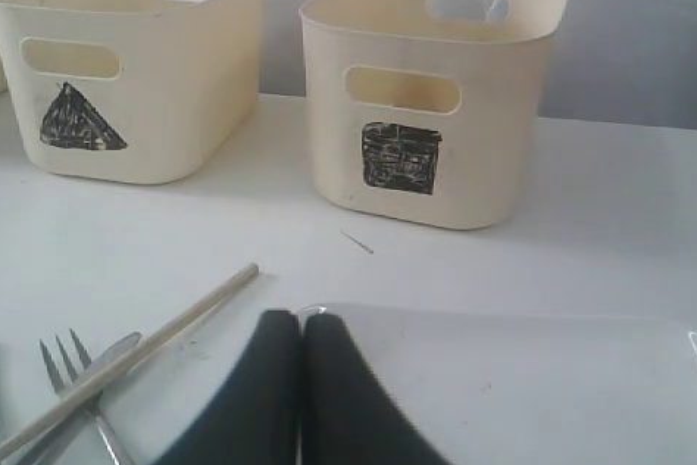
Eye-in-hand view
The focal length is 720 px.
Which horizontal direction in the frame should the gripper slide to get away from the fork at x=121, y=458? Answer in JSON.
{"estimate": "right"}
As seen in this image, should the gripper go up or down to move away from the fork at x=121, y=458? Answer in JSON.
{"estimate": "up"}
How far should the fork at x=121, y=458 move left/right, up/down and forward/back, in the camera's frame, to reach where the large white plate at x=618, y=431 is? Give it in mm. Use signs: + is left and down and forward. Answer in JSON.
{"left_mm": -230, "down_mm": -11, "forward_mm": 3}
